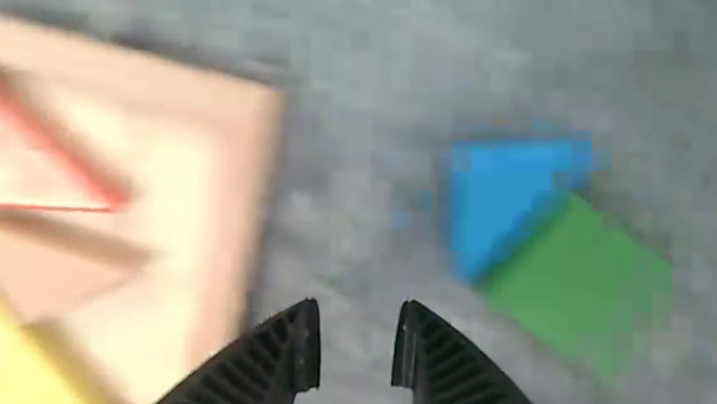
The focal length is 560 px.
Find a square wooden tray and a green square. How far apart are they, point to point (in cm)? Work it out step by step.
Square wooden tray: at (191, 133), depth ≈ 14.0 cm
Green square: at (583, 286), depth ≈ 14.9 cm
Gap in the image plane ≈ 10.7 cm
Depth gap = 14.9 - 14.0 = 0.9 cm
Distance = √(gap in the image plane² + depth gap²) = √(10.7² + 0.9²) = 10.7 cm
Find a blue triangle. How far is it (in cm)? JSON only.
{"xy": [508, 186], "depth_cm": 14.0}
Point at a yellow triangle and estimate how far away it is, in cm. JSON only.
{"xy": [13, 399], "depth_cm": 15.1}
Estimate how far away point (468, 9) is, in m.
0.135
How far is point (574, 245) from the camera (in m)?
0.145
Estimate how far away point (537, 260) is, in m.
0.146
